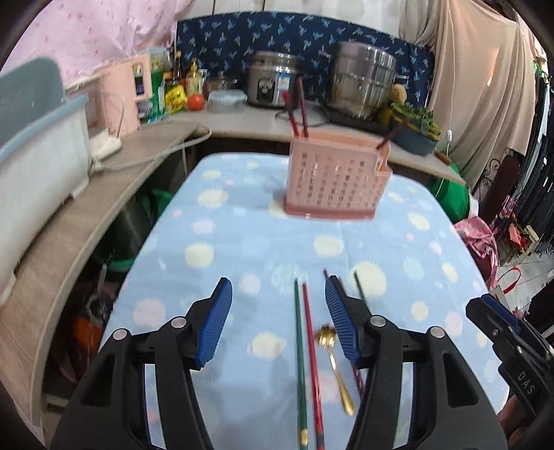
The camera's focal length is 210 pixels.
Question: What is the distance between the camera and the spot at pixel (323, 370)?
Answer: approx. 19.9 cm

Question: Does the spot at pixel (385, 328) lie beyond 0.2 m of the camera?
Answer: no

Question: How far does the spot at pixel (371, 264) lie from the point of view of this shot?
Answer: approx. 31.6 cm

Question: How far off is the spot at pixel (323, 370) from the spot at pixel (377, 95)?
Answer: approx. 88.4 cm

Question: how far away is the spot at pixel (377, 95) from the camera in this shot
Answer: approx. 65.6 cm

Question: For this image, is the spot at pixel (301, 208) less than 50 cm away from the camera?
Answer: yes

